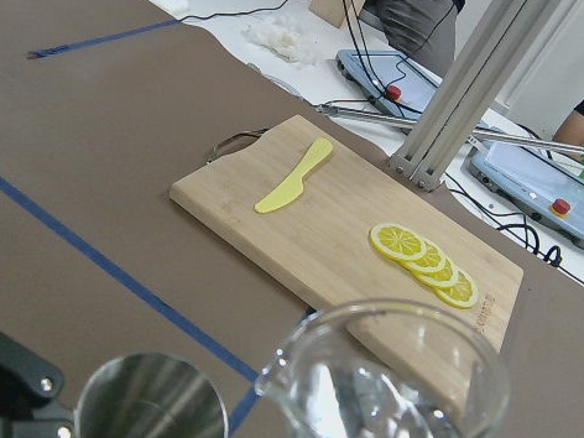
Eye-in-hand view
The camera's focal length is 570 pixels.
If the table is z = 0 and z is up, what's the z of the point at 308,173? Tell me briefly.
Its height is 0.8in.

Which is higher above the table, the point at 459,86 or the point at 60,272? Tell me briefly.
It's the point at 459,86.

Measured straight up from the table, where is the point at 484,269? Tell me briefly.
Its height is 0.7in.

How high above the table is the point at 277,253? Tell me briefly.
Its height is 0.7in.

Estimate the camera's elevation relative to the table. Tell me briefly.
The camera is at 14.3in.

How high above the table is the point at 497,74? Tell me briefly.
It's 7.0in up.

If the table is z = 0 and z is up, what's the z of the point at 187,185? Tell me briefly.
Its height is 0.7in.

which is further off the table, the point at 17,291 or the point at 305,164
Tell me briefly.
It's the point at 305,164.

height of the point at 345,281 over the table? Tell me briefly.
Its height is 0.7in.

